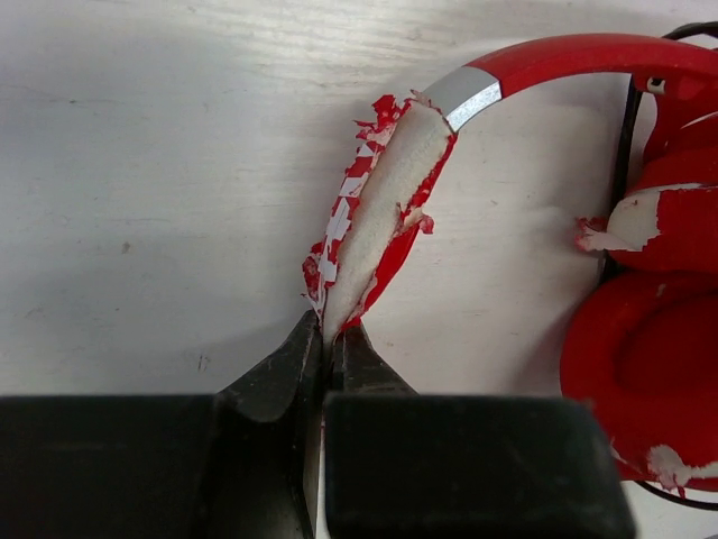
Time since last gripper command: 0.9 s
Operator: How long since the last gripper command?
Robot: It has been 0.9 s since the last gripper command.
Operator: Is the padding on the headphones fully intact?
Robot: No, its covering is torn and peeling, exposing the material underneath.
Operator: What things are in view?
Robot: A pair of worn headphones with a cable, a pale surface, and dark gripper fingers.
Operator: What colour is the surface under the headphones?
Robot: The surface is a whitish, pale grey.
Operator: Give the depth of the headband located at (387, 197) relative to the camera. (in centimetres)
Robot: 10.5 cm
